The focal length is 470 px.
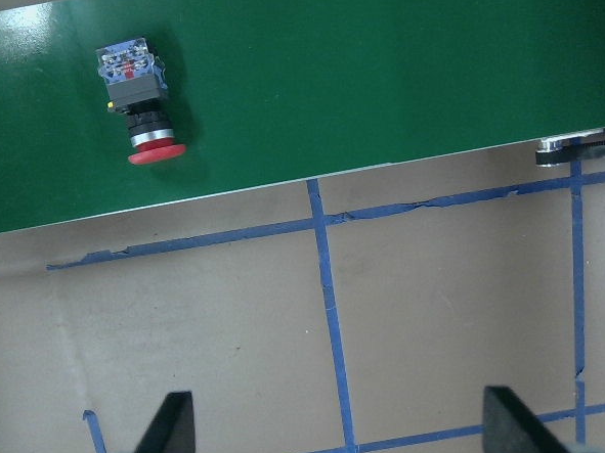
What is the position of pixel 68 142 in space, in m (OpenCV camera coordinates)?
(-0.168, -0.060, 0.340)

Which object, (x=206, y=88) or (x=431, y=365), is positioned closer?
(x=206, y=88)

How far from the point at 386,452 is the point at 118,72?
430 mm

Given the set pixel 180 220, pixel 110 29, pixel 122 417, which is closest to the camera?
pixel 110 29

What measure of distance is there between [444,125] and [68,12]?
0.904 ft

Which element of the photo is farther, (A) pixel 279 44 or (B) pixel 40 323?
(B) pixel 40 323

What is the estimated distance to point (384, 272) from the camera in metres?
0.44

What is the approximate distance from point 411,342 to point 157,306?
0.24 m

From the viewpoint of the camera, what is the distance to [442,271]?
1.459 feet

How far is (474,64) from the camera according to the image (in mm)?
339

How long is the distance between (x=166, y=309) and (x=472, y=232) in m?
0.29

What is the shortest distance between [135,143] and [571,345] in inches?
17.45

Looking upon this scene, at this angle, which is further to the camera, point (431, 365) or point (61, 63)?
point (431, 365)

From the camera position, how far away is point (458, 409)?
478 mm

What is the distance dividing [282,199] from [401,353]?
19.1 centimetres

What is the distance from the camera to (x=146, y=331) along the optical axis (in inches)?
17.53

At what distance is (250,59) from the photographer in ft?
1.10

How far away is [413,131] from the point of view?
0.34 m

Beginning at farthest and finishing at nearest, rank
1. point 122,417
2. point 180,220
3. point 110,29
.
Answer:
point 122,417 → point 180,220 → point 110,29

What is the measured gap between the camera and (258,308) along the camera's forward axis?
44.5 cm

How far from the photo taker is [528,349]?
0.47 meters

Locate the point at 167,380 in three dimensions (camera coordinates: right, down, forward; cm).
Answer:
(-13.0, 14.9, 45.7)

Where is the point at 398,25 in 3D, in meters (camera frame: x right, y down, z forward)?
(0.068, -0.143, 0.334)
